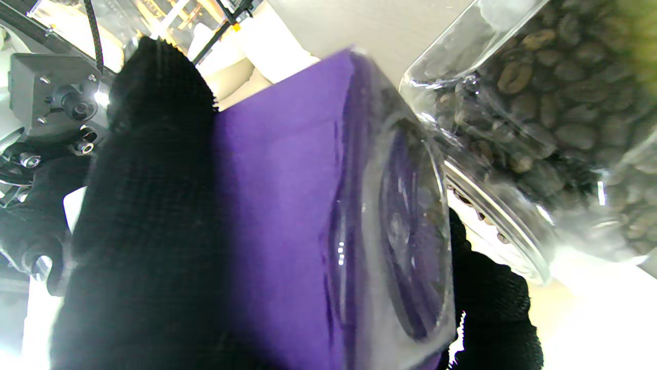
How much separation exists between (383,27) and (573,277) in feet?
1.315

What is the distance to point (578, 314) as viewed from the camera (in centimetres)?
30.8

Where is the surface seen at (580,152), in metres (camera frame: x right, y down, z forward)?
(0.075, -0.013, 0.081)

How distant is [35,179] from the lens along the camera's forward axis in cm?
17.4

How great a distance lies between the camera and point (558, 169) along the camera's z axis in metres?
0.085

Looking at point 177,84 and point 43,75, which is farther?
point 43,75

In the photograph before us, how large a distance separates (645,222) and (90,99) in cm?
27.6

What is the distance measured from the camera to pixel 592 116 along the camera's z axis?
0.079 m

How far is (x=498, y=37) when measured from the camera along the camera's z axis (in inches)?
3.55

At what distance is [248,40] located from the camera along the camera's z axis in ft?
3.061

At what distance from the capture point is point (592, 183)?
0.269 feet

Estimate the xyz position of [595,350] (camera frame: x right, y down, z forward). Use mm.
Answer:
(292, 163, 293)

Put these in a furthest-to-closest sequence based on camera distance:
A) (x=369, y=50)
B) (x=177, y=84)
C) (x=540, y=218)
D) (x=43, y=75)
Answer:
(x=369, y=50)
(x=43, y=75)
(x=540, y=218)
(x=177, y=84)

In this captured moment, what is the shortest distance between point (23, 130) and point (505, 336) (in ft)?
0.873

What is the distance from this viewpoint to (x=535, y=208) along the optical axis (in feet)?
0.307

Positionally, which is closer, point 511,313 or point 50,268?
point 511,313

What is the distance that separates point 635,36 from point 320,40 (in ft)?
2.432
